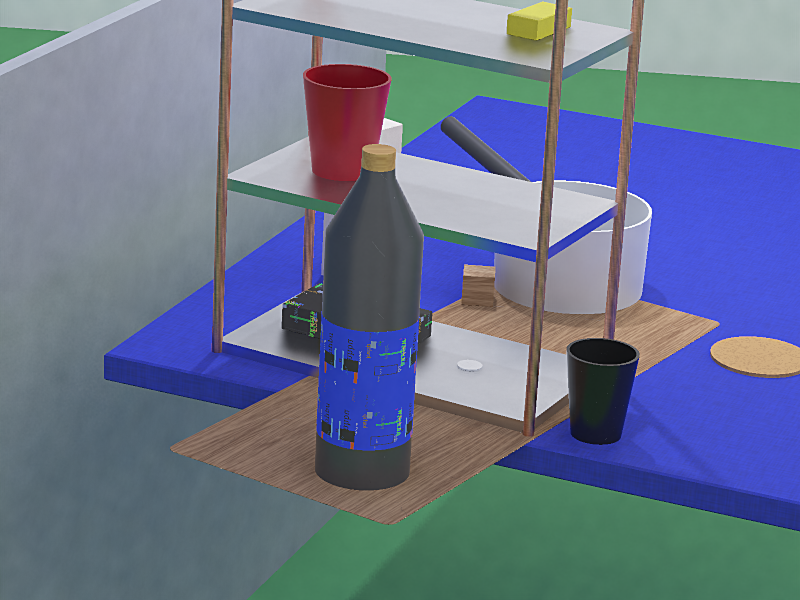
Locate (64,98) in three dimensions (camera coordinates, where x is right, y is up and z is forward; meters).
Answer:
(-0.354, 0.213, 2.757)

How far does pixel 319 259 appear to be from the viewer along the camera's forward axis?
292.8 centimetres

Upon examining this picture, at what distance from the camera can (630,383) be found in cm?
247.9

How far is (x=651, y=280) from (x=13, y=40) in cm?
331.8

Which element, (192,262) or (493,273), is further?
(192,262)

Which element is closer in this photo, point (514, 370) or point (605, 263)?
point (514, 370)

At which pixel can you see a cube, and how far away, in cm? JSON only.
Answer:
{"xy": [478, 285], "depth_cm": 280.9}

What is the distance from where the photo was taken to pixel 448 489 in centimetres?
238.2

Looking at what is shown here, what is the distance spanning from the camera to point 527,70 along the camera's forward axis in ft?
7.845

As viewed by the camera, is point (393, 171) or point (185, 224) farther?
point (185, 224)

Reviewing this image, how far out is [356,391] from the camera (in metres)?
2.336

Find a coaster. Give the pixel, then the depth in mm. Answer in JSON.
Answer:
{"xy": [757, 356], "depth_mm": 2716}

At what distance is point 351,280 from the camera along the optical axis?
2.301m

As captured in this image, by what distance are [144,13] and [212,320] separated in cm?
43.0

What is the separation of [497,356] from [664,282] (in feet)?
1.108

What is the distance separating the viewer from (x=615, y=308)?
262.3 cm

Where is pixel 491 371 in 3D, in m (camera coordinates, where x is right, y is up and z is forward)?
(0.092, -0.072, 2.617)

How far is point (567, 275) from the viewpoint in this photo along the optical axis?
279.4 centimetres

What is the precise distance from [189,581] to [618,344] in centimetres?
97.9
